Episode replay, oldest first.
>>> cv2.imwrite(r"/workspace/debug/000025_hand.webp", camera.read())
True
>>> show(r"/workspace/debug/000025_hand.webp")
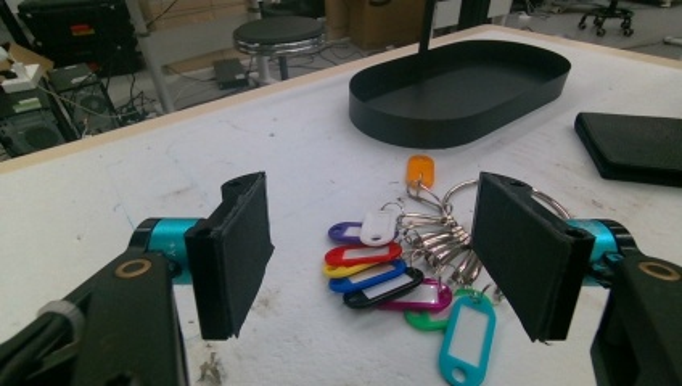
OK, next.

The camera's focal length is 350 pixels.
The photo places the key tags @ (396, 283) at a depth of 0.195 m.
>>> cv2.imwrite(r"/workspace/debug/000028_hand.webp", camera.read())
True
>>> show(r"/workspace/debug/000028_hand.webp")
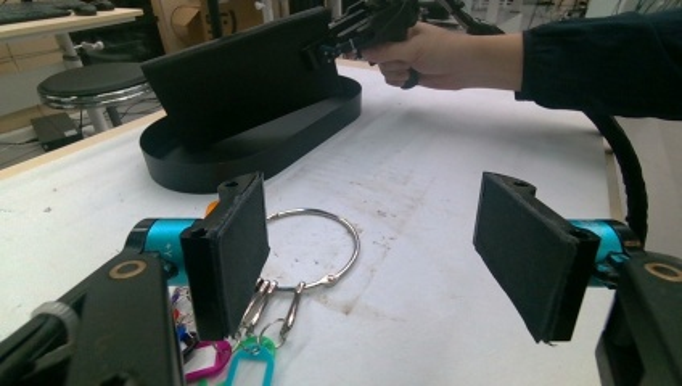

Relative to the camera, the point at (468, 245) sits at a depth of 0.255 m.
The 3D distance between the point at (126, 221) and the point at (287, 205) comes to 0.130 m.
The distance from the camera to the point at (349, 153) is 0.373 m.
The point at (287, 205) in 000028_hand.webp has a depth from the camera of 0.298 m.
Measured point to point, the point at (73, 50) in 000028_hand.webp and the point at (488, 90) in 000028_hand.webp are 1.825 m apart.
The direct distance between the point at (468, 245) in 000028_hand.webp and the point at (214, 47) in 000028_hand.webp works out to 0.291 m.
